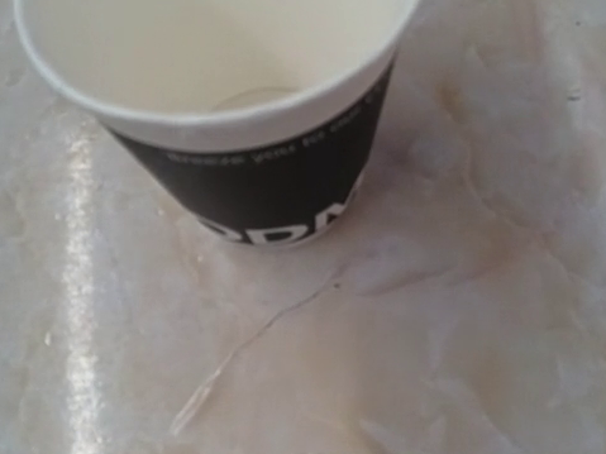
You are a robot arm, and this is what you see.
Operator: What is the distance between the camera and the point at [68, 429]?
Robot: 20.1 centimeters
Operator: What is the distance between the camera and the cup @ [232, 85]?
Robot: 22.9 centimeters
Operator: What is the distance between the camera and the point at [176, 257]?
Robot: 22.0 centimeters
Operator: What is the distance between the camera and the point at [119, 57]?
Robot: 16.4 centimeters
Operator: What is the distance between the camera and the point at [157, 447]?
Robot: 19.7 centimeters
Operator: What is the distance between the camera and the point at [575, 194]?
Robot: 21.8 centimeters
